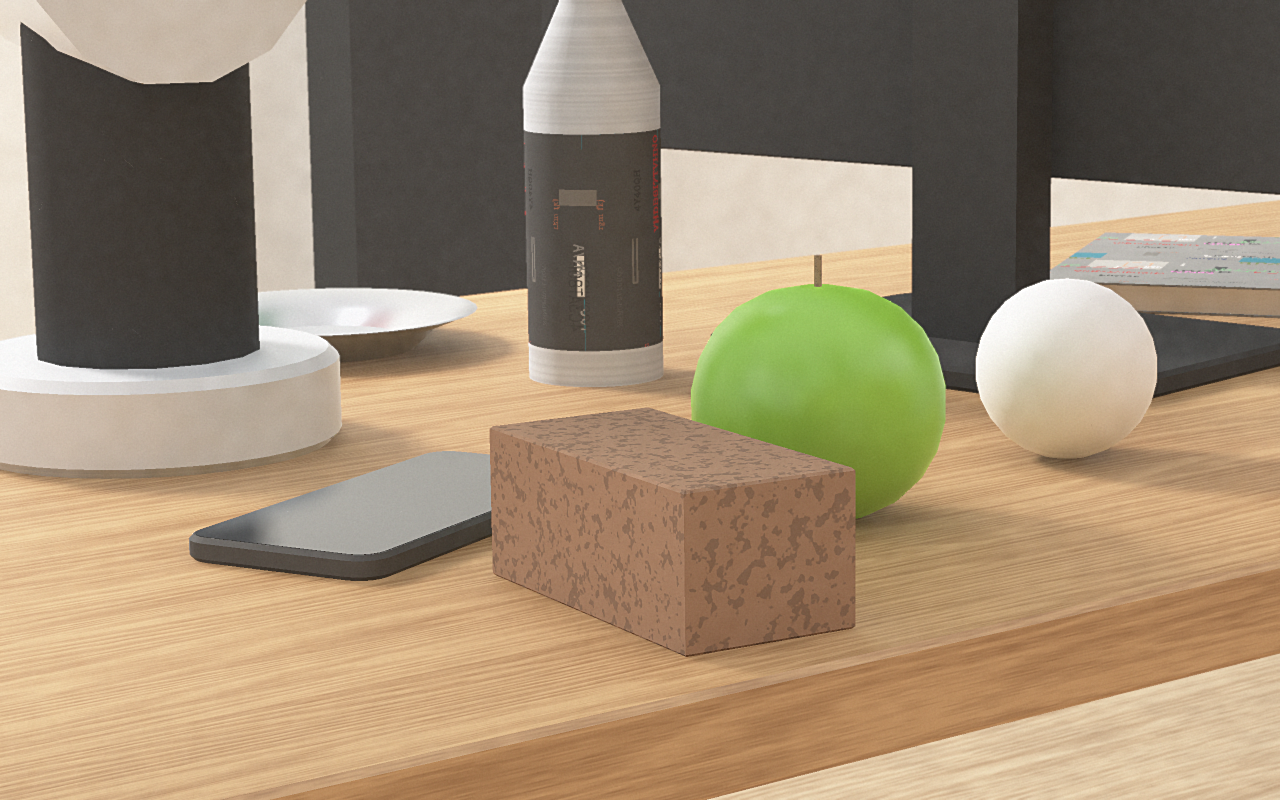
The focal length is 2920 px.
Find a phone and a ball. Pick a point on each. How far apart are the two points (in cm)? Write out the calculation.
Phone: pixel (362, 522), depth ≈ 92.7 cm
Ball: pixel (1066, 368), depth ≈ 101.7 cm
Difference across the image ≈ 24.2 cm
Depth difference = 101.7 - 92.7 = 9.0 cm
Straight-line distance = √(difference across the image² + depth difference²) = √(24.2² + 9.0²) = 25.8 cm
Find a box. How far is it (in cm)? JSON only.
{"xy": [674, 528], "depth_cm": 79.2}
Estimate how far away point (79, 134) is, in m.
1.047
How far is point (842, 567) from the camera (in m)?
0.816
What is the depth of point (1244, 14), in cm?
116.4
